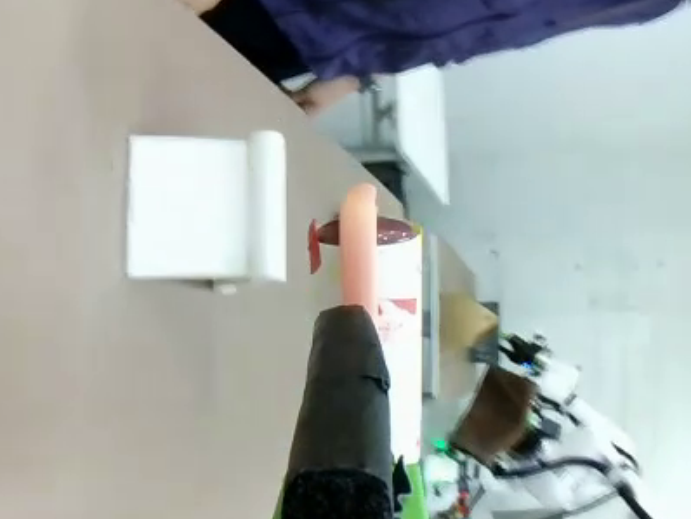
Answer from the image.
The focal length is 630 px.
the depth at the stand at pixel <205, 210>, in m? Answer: 0.444 m
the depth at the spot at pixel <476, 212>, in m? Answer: 4.364 m
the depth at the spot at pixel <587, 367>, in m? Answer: 3.891 m
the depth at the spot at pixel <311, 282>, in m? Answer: 0.752 m
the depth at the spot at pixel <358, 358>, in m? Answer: 0.158 m
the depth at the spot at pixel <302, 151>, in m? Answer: 0.760 m
